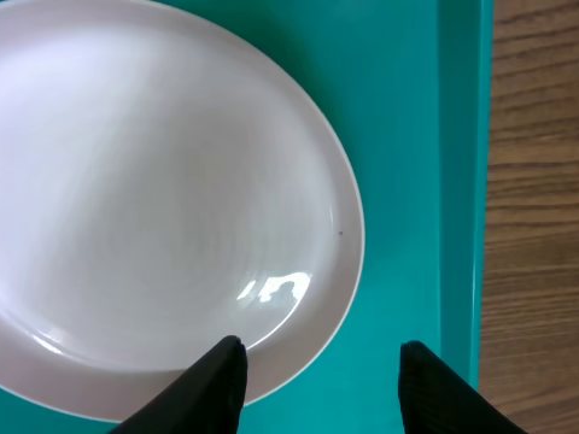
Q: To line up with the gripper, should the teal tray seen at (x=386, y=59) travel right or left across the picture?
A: Left
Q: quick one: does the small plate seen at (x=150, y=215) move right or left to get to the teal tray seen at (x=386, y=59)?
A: Right
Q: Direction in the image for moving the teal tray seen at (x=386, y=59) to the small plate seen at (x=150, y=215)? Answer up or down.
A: Down
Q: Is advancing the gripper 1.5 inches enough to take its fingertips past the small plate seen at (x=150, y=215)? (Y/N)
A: N
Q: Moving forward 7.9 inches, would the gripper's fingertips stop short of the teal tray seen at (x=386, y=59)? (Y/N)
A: N
